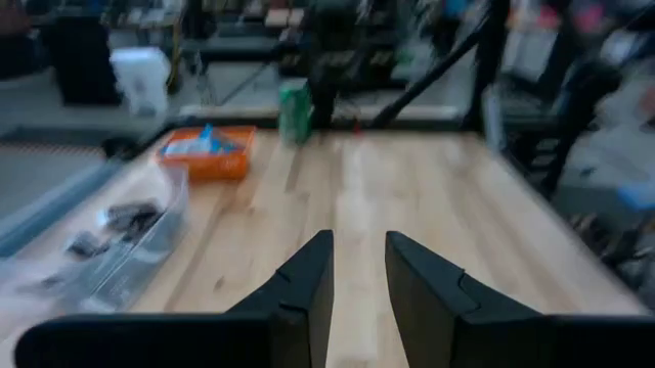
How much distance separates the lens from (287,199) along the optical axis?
1.702ft

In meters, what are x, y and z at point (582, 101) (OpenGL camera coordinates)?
(0.556, 0.188, -0.723)

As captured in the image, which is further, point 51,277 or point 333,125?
point 333,125

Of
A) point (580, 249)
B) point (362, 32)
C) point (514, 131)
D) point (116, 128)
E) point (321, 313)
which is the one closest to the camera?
point (321, 313)

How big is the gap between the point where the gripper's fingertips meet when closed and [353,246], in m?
0.32

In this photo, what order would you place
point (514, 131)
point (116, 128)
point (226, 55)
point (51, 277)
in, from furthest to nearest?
point (116, 128), point (226, 55), point (514, 131), point (51, 277)

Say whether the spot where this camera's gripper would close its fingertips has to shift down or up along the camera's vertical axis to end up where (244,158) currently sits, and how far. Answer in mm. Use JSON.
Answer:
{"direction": "up", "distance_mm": 66}

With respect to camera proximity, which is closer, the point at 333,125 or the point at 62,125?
the point at 333,125

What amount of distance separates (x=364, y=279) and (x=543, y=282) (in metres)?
0.20

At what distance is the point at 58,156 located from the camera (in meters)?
2.78

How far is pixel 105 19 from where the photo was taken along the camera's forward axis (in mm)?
3712

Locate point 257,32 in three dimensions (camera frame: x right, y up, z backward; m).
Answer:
(-0.262, 0.556, -1.184)

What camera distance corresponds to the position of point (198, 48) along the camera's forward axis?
1.06m

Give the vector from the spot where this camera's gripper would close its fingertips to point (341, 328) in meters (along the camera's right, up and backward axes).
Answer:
(0.000, -0.117, -0.208)

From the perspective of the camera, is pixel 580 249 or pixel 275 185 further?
pixel 275 185

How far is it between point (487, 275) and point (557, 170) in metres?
0.57

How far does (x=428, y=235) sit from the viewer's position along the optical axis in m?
0.44

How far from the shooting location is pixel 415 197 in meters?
0.52

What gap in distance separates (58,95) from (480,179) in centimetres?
539.3

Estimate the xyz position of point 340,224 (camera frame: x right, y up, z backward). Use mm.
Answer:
(14, -52, -461)

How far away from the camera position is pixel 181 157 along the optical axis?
1.768 ft

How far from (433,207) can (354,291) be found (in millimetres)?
207

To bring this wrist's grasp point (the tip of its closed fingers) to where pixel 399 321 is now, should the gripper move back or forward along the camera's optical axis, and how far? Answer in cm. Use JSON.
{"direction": "back", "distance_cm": 1.9}

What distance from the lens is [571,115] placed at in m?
0.74

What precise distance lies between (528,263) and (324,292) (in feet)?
1.30

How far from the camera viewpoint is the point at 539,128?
29.69 inches

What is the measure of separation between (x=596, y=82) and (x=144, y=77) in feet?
12.81
